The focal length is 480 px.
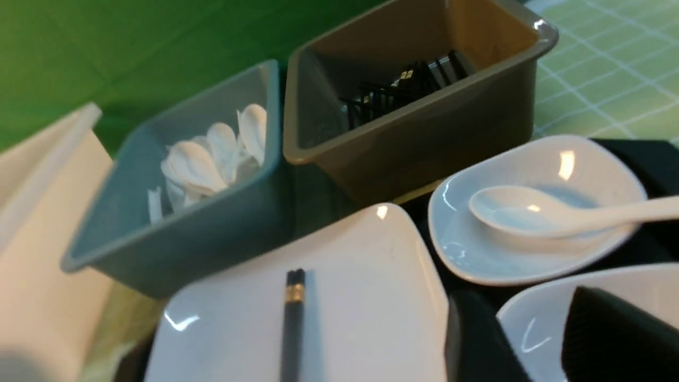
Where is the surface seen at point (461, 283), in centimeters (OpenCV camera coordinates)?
(7.1, 5.3, 30.5)

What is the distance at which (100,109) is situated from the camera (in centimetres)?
62.4

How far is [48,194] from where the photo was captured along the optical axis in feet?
1.596

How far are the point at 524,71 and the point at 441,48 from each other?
0.818 ft

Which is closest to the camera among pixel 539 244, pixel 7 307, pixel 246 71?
pixel 539 244

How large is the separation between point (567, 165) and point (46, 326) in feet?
1.508

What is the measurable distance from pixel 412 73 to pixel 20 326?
1.515 ft

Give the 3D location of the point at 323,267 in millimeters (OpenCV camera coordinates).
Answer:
(-20, 53, 380)

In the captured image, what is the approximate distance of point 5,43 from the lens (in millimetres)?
569

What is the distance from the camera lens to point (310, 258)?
394mm

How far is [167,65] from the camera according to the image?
0.600m

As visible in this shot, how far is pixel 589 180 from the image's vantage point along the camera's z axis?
29.9 cm

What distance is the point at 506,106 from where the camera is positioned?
1.164 ft

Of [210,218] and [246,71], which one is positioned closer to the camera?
[210,218]

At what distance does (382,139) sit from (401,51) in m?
0.256

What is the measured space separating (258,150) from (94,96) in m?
0.264

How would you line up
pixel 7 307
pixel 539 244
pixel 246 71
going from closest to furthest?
pixel 539 244
pixel 7 307
pixel 246 71

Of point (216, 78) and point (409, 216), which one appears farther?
point (216, 78)

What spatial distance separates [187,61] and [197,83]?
2.9 centimetres

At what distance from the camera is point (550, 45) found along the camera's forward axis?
315mm

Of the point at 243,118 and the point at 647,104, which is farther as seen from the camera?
the point at 243,118

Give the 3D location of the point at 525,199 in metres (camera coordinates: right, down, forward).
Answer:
(0.117, 0.000, 0.318)

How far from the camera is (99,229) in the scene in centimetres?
48.9
